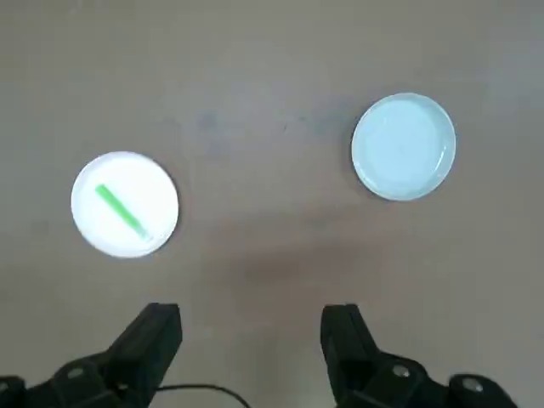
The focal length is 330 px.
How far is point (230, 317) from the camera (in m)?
0.618
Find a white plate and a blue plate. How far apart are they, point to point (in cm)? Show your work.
White plate: at (151, 189), depth ≈ 57.3 cm
Blue plate: at (404, 147), depth ≈ 58.2 cm
Offset in the image plane ≈ 45.1 cm
Depth offset = 58.2 - 57.3 = 0.9 cm
Distance = √(offset in the image plane² + depth offset²) = √(45.1² + 0.9²) = 45.1 cm
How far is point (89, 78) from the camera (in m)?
0.551
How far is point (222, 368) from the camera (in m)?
0.630
